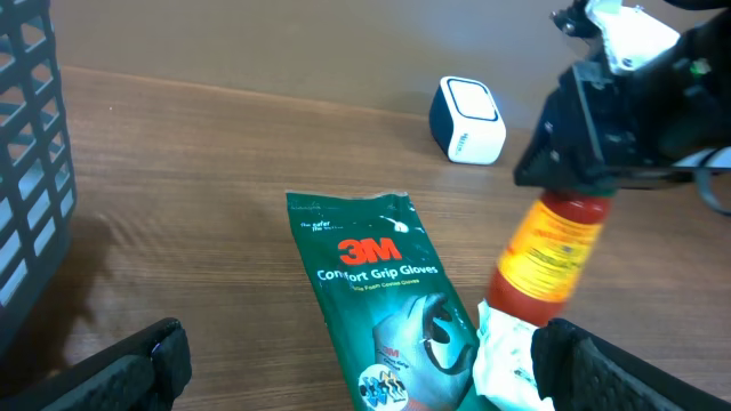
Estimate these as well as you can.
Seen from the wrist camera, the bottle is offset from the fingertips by 0.136 metres to the right.
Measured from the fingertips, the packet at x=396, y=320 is 0.196 metres away.
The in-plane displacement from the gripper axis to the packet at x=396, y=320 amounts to 0.024 metres to the right and 0.130 metres down.
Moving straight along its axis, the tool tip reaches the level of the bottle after 0.167 metres.
